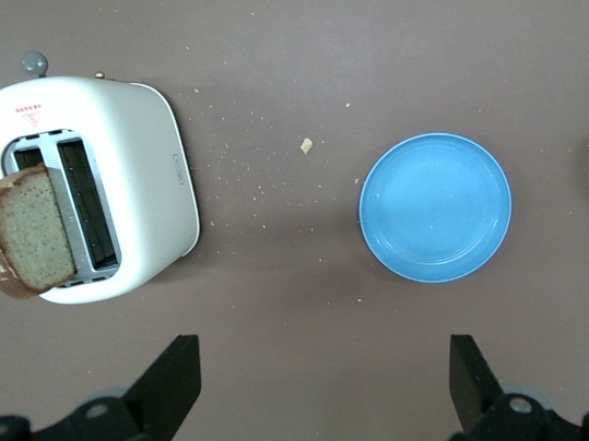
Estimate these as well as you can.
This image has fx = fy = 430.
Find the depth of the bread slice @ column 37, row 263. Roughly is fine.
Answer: approx. 368 mm
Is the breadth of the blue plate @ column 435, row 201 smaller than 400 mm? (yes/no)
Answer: yes
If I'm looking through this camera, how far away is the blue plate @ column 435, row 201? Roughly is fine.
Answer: approx. 565 mm
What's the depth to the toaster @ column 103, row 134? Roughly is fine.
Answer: approx. 393 mm
